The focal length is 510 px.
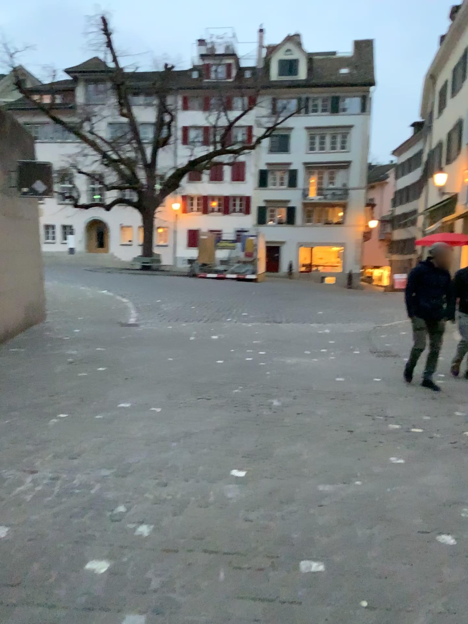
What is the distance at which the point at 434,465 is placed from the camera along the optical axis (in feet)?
11.9

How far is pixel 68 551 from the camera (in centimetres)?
234

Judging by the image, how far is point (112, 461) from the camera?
338 cm

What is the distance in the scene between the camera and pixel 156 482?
3.10 meters

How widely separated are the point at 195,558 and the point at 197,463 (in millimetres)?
1092

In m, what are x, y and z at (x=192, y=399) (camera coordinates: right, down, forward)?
(-0.38, 0.89, 4.86)

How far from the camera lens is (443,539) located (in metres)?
2.66

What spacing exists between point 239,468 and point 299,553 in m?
1.00

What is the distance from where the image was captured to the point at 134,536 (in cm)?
249

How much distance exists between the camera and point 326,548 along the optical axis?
249cm

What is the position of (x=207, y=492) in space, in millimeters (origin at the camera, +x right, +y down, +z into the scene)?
(-151, 1097, 3016)

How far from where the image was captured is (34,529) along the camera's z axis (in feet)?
8.22

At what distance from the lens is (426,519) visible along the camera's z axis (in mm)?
2857

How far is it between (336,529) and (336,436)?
148 cm

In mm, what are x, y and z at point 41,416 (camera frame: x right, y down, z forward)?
(-1544, 900, 4148)

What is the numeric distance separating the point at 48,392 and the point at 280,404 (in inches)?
85.0
